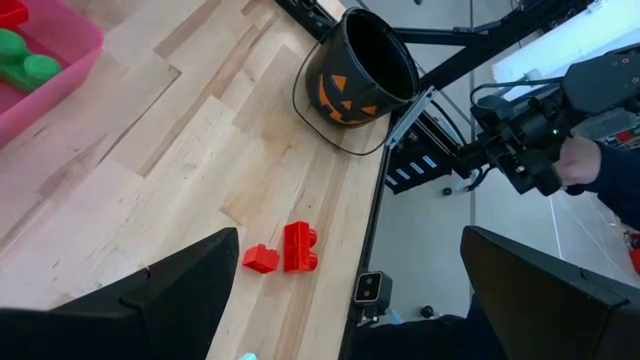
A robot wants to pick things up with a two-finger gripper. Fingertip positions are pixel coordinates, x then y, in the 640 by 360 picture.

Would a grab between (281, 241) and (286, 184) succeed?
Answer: No

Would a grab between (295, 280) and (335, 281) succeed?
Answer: No

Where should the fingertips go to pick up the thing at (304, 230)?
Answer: [[275, 246], [319, 251]]

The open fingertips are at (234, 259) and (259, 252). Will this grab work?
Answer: No

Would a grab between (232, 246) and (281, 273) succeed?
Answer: Yes

